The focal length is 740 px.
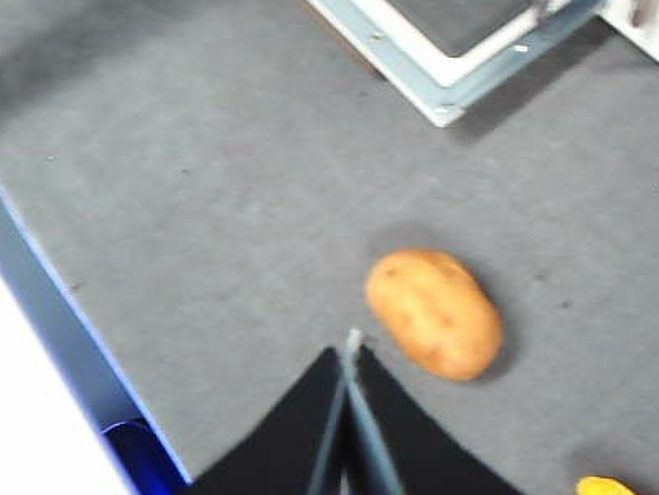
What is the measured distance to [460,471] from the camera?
3.46 inches

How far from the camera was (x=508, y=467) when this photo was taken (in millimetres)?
450

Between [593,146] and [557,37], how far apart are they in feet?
0.269

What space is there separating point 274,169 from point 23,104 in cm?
20.3

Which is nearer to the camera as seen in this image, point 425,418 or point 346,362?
point 425,418

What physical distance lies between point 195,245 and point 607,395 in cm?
28.8

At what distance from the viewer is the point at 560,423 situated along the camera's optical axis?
18.00 inches

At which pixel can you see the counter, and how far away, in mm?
[223,174], 540 mm

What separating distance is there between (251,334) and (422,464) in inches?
16.08

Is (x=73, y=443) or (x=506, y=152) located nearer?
(x=73, y=443)

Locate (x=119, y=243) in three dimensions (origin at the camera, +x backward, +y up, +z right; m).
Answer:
(-0.523, 0.003, -0.146)

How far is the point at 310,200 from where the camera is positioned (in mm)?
527

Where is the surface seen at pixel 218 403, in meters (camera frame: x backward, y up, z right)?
(-0.476, -0.098, -0.070)

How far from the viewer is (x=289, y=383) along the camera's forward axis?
478mm

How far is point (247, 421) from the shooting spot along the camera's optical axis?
47.1 centimetres

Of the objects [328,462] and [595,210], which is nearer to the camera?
[328,462]

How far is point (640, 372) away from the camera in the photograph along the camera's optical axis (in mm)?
465

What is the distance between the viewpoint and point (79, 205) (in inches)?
21.13
